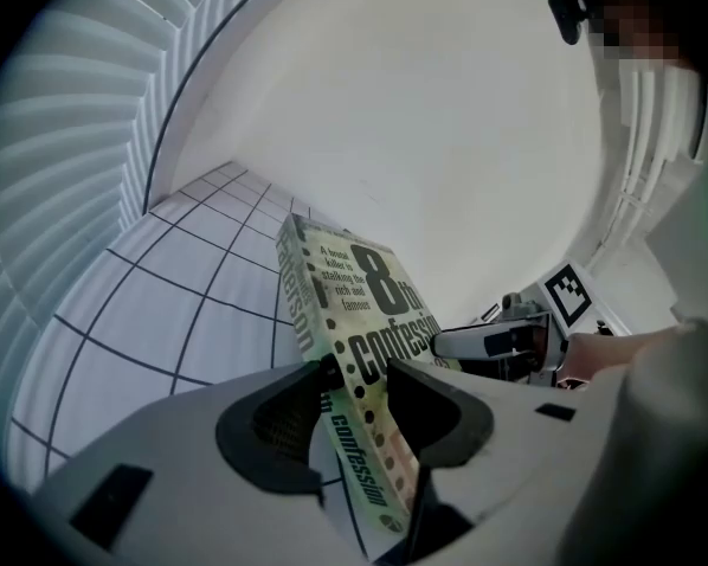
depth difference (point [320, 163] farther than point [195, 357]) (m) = 0.299
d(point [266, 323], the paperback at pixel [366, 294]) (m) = 0.094
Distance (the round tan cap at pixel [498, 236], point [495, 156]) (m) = no round tan cap in this image
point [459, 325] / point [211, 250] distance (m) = 1.697
